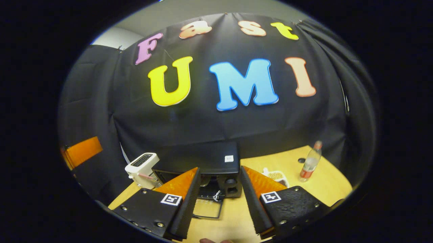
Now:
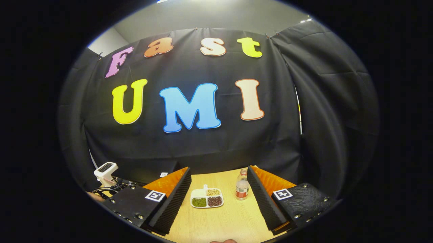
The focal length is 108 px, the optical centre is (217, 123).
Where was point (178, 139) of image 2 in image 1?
[232, 118]
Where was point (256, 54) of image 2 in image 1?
[293, 36]
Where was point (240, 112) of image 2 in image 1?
[294, 88]
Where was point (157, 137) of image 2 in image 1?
[208, 117]
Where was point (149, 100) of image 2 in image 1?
[195, 78]
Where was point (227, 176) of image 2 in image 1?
[286, 157]
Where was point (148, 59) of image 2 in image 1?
[185, 40]
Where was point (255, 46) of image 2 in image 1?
[289, 30]
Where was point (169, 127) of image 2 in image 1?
[223, 104]
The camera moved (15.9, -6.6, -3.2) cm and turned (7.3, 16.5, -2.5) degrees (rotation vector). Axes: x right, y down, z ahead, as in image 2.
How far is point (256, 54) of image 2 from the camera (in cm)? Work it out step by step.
Same point in image 1: (293, 36)
Lens distortion: too large to triangulate
Estimated depth ~ 63.8 cm
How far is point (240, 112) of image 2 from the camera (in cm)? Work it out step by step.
Same point in image 1: (294, 88)
Lens distortion: too large to triangulate
Estimated depth ~ 64.5 cm
